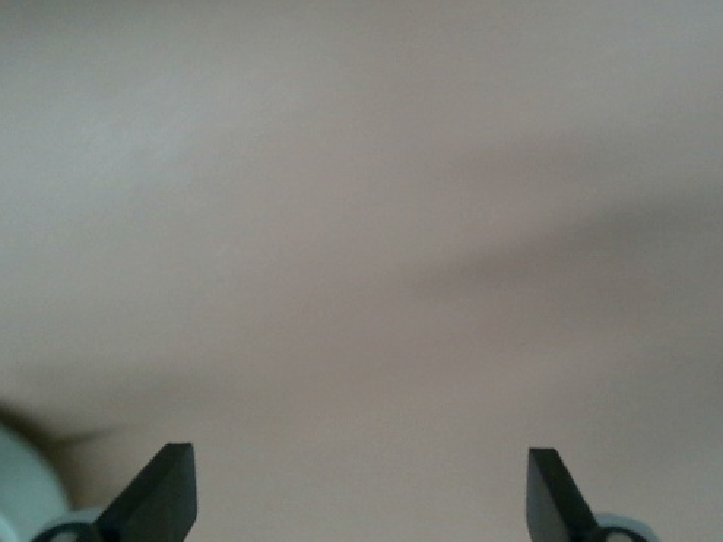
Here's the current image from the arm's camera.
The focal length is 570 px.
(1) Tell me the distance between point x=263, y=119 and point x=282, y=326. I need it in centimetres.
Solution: about 18.1 centimetres
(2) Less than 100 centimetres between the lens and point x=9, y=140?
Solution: yes
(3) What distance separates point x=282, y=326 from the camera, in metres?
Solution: about 0.515 metres
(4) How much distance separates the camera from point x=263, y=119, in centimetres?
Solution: about 47.1 centimetres
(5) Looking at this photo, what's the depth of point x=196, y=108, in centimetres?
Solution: about 47.0 centimetres
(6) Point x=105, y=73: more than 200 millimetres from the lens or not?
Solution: yes
